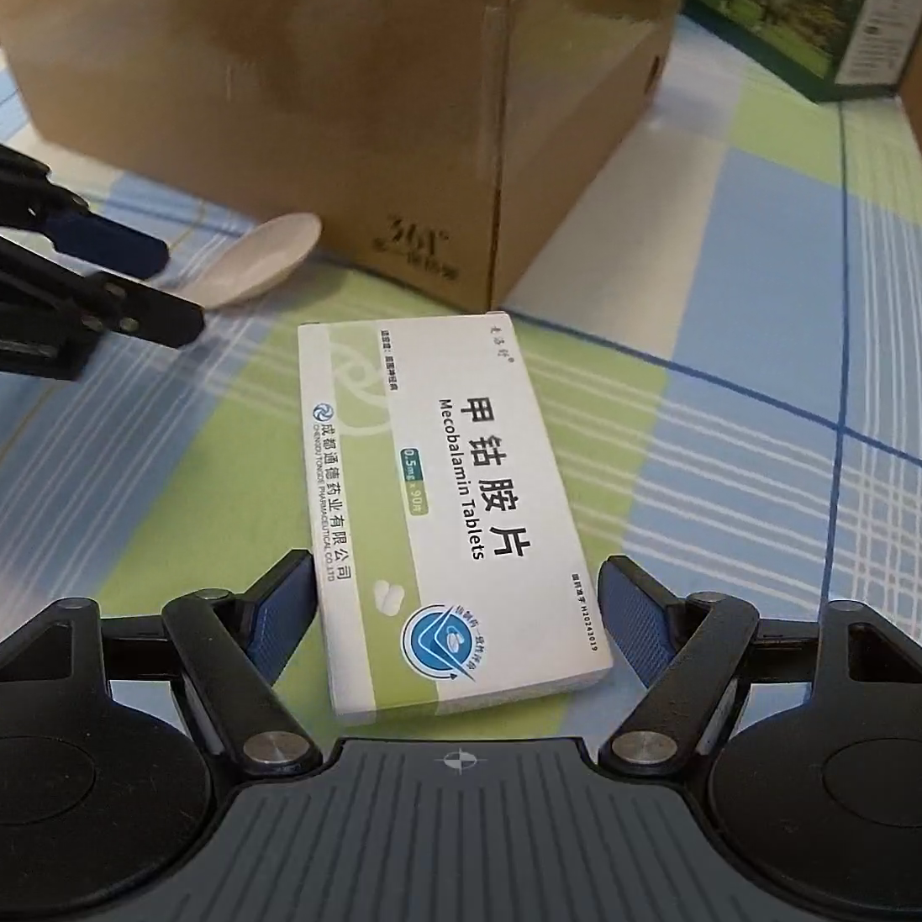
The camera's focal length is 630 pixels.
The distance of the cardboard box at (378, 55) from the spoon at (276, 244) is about 9.8 cm.
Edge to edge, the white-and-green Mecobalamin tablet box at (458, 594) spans 6.1 cm.
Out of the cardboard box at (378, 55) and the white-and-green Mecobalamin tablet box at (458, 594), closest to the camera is the white-and-green Mecobalamin tablet box.
